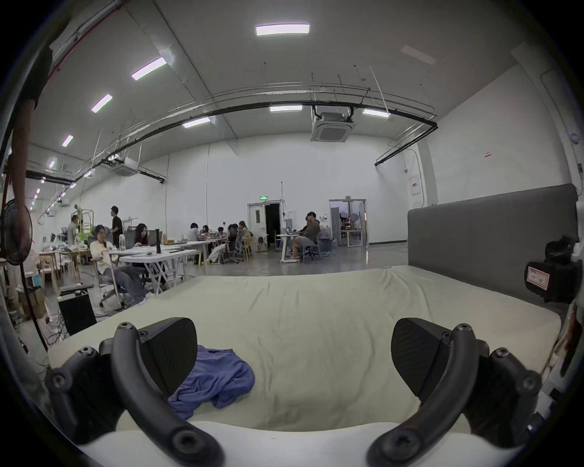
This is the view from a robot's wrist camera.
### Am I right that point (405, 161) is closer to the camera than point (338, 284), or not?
no

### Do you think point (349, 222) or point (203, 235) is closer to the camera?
point (203, 235)

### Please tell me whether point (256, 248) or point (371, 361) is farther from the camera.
point (256, 248)

